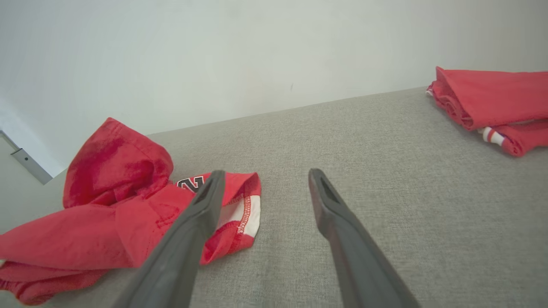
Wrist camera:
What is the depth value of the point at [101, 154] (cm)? 21.7 cm.
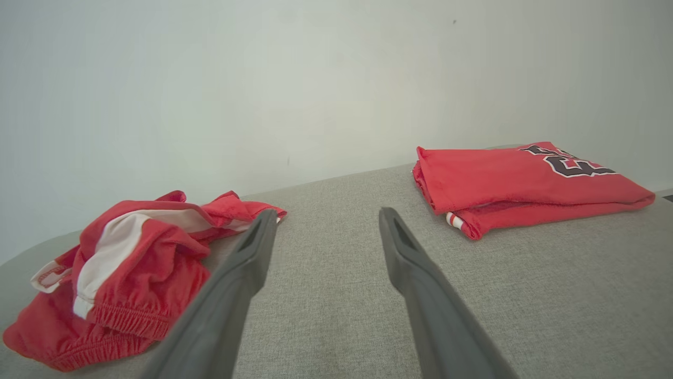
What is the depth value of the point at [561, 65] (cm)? 50.8 cm.
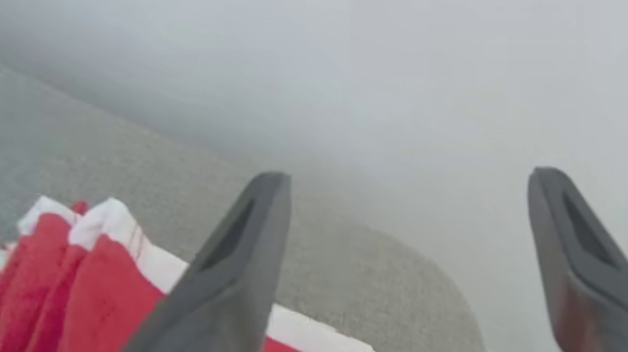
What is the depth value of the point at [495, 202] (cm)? 47.5 cm.
